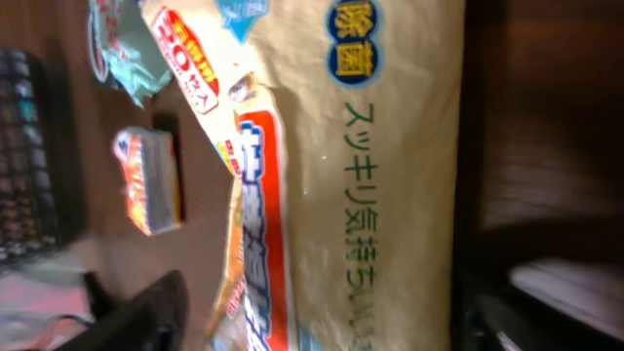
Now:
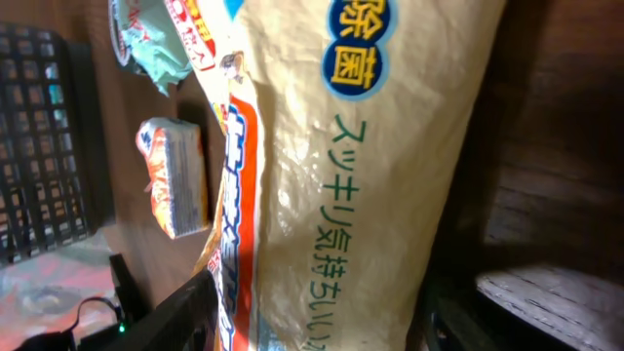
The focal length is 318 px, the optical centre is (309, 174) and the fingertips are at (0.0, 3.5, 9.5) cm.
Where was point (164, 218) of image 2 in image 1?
[140, 217]
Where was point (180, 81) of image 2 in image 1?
[155, 94]
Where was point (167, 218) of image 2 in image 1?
[143, 217]
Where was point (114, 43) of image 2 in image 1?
[93, 62]
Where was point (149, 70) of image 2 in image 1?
[126, 85]
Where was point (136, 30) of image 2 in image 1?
[115, 50]
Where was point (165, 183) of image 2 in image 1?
[141, 185]
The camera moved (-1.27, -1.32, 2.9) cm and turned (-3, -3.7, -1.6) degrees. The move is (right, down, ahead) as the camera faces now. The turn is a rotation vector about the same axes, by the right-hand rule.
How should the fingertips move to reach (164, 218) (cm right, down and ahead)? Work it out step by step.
In image 1: (140, 217)
Lens distortion: small
With the camera's turn undone = (140, 217) rotated by (3, 3.7, 1.6) degrees = (165, 195)
Parallax in y = 195 - 218 = -23 px
Pixels from centre = 195 - 174 = 21 px
Depth = (focal length * move down - pixels from centre * move ahead) / parallax = (318 * (-1.32) - 21 * 2.9) / (-23) = (-419.76 - 60.9) / (-23) = -480.66 / (-23) = 20.9 cm
Right of the camera = (x - centre x) * depth / focal length = (164 - 309) * 20.9 / 318 = -9.5 cm
Down from the camera = (y - centre y) * depth / focal length = (218 - 174) * 20.9 / 318 = 2.9 cm
Offset = (right, down, depth) - fingertips = (-9.5, 2.9, 20.9) - (0.0, 3.5, 9.5) = (-9.5, -0.6, 11.4) cm
Would the fingertips close on that exact spot? no
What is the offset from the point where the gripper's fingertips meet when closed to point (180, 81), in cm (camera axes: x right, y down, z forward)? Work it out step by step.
In image 1: (155, 94)
Lens distortion: small
With the camera's turn undone = (155, 94) rotated by (3, 3.7, 1.6) degrees = (180, 75)
Parallax in y = 75 - 81 = -6 px, too small to triangulate
Depth ≈ 21.8 cm
Right of the camera = (x - centre x) * depth / focal length = (180 - 309) * 21.8 / 318 = -8.8 cm
Down from the camera = (y - centre y) * depth / focal length = (81 - 174) * 21.8 / 318 = -6.4 cm
Offset = (right, down, depth) - fingertips = (-8.8, -6.4, 21.8) - (0.0, 3.5, 9.5) = (-8.8, -9.9, 12.3) cm
Would the fingertips close on that exact spot? no
